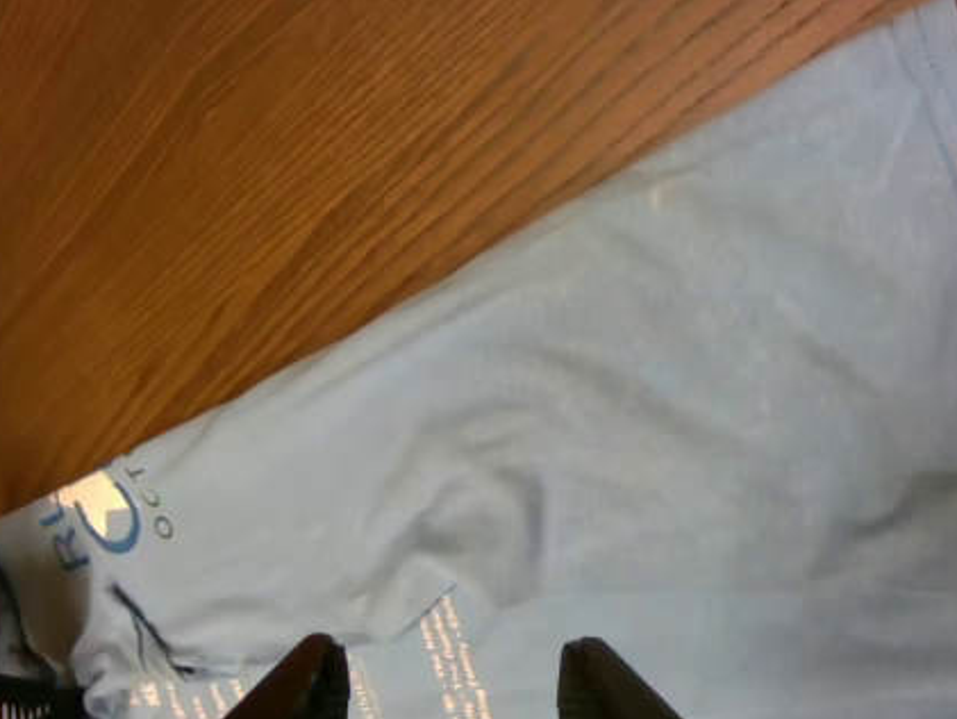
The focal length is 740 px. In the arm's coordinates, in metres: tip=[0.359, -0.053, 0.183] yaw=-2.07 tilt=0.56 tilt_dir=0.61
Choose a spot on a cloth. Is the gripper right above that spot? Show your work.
Cloth: at (733, 440)
Where the gripper would land: (722, 415)
Error right in the picture ≈ 0.004 m
Error up in the picture ≈ -0.008 m
Picture right, in the arm's axes = (cos(yaw), sin(yaw)) = (cos(-2.07), sin(-2.07)) = (-0.479, -0.878)
Picture up, in the arm's axes = (-sin(yaw), cos(yaw)) = (0.878, -0.479)
Move = error right × picture right + error up × picture up = 0.004 × (-0.479, -0.878) + (-0.008) × (0.878, -0.479) = (-0.009, 0.000) m
New position = tip + move = (0.359, -0.053) + (-0.009, 0.000) = (0.350, -0.053) m
Distance to move = √((-0.009)² + 0.000²) = 0.009 m
Lined up (within 0.02 m)? 0.009 < 0.02, so yes
